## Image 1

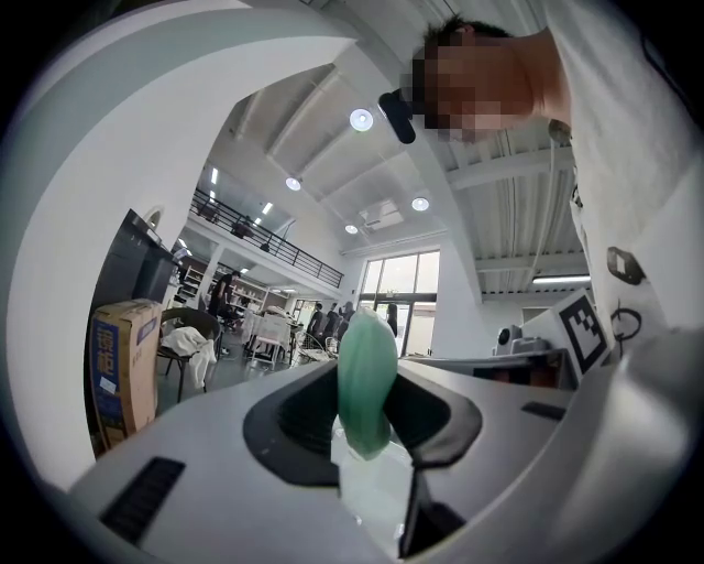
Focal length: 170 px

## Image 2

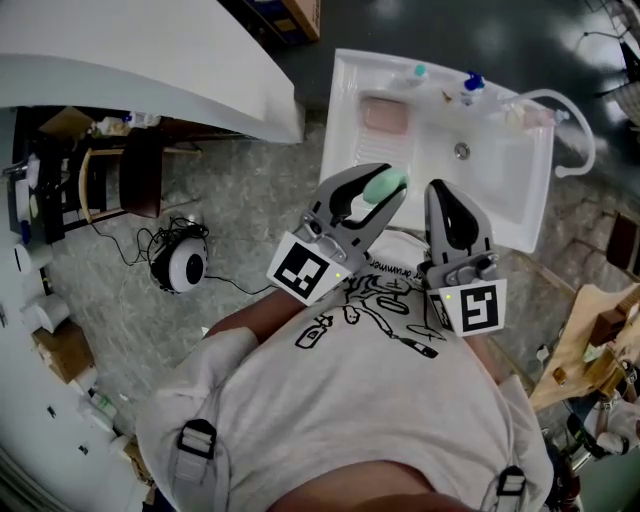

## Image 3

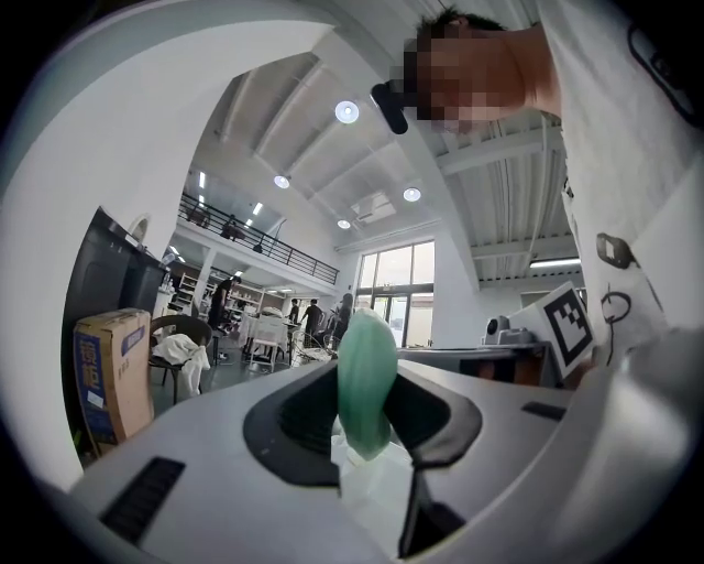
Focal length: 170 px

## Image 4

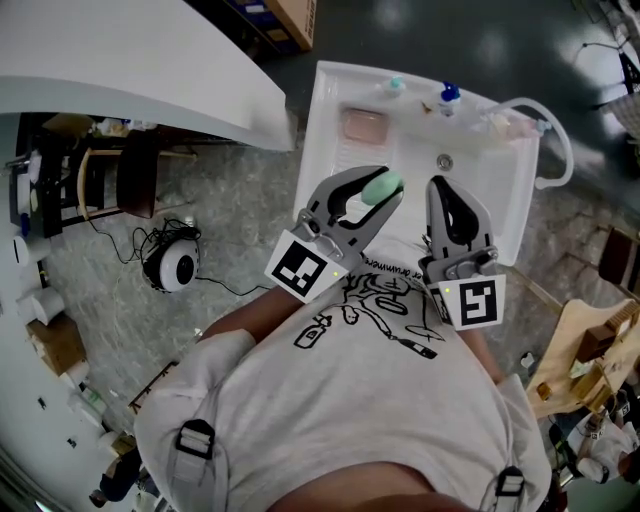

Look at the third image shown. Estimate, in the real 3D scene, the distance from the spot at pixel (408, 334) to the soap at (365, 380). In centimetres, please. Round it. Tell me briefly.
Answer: Best guess: 523 cm.
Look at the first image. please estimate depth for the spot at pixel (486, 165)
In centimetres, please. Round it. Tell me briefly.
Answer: Estimated at 113 cm.
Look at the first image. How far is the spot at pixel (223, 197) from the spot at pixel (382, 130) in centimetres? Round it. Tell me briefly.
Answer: Somewhere around 556 cm.
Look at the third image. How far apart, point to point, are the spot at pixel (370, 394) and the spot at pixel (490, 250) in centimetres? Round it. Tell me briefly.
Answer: Somewhere around 322 cm.
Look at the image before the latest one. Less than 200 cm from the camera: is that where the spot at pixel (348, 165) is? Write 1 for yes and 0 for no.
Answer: 0
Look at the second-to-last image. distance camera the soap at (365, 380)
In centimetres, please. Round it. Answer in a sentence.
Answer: The camera is 7 cm from the soap at (365, 380).
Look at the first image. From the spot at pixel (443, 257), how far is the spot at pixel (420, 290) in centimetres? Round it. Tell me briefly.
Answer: Looks like 126 cm.
